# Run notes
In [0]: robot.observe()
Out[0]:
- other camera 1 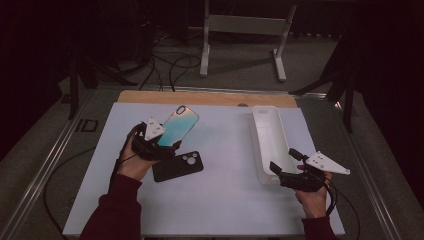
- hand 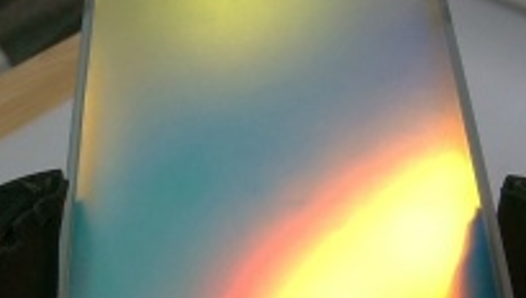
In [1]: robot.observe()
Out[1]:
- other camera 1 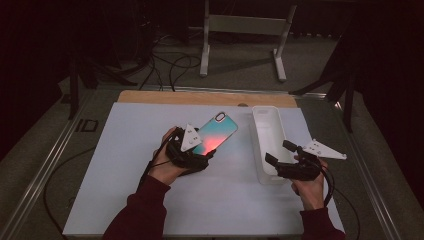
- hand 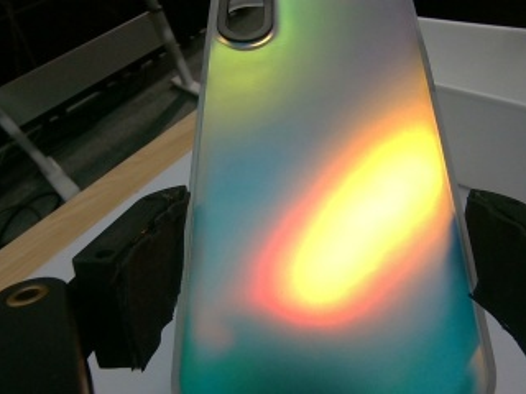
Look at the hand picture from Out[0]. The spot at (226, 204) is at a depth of 9.0 centimetres.
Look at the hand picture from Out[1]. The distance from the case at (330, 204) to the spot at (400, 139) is 2.4 centimetres.
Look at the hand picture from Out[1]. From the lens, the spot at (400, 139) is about 8.7 centimetres away.
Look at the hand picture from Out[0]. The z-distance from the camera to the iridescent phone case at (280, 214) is 8.9 centimetres.
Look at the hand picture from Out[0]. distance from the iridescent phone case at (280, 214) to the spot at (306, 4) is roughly 3.8 centimetres
